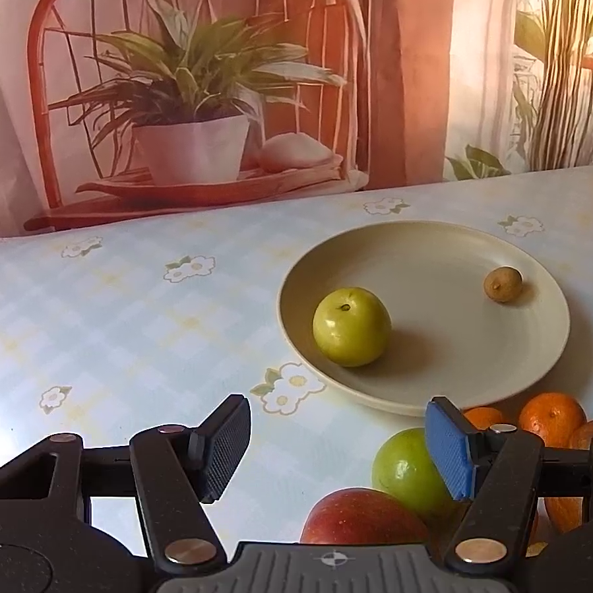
### Starting your eye at the green fruit located at 405,470 in the image and moving it to the small brown fruit located at 504,283, does your gaze move left or right?
Right

### Would nudging the green apple leftward in the camera's view give it more room from the small brown fruit located at 504,283?
Yes

